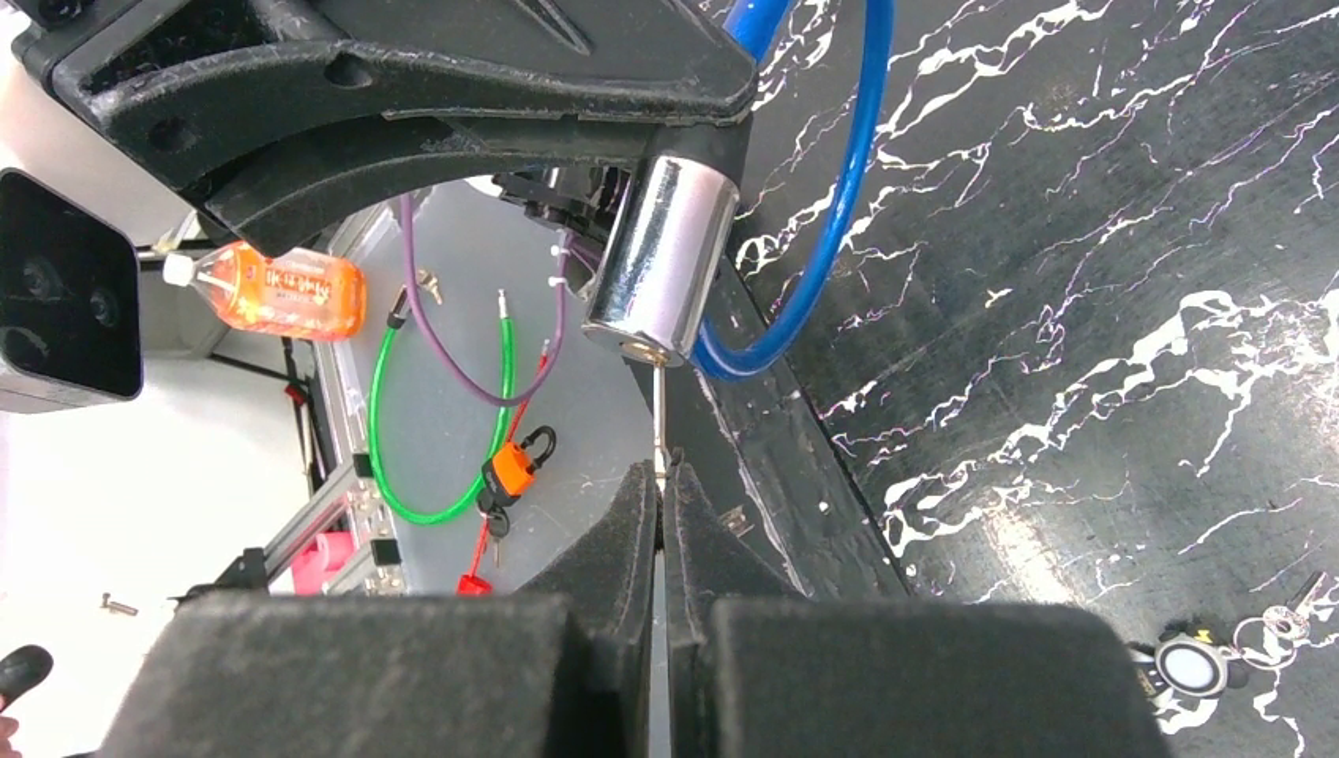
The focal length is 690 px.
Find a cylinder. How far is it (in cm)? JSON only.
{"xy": [667, 240], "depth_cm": 14.1}
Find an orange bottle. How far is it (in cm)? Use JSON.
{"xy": [291, 296], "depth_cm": 78.0}
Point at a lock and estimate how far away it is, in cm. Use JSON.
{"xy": [509, 469], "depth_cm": 62.1}
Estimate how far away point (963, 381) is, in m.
0.40
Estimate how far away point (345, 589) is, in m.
0.78
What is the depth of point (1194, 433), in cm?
33.3
